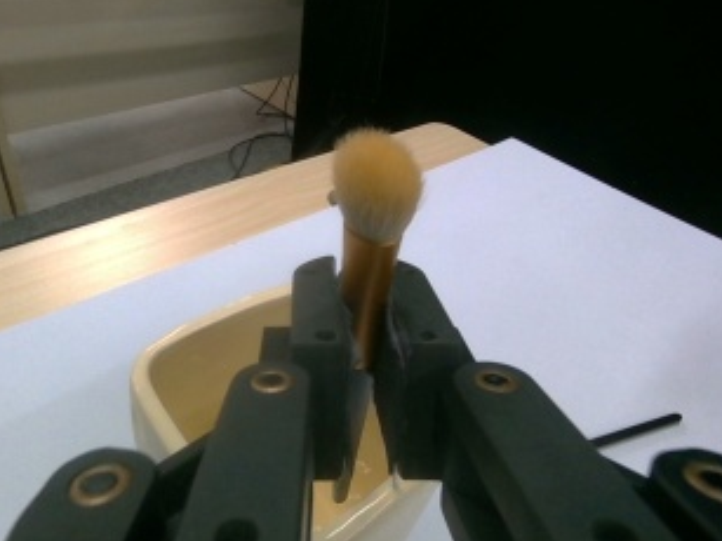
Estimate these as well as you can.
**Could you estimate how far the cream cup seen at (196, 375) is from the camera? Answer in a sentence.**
The picture puts the cream cup seen at (196, 375) at a depth of 17.0 cm.

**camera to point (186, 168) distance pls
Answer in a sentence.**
Point (186, 168) lies at roughly 169.2 cm from the camera.

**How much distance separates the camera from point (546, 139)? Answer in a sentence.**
The range from the camera to point (546, 139) is 118.7 cm.

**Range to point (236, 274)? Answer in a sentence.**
In this image, the depth of point (236, 274) is roughly 34.7 cm.

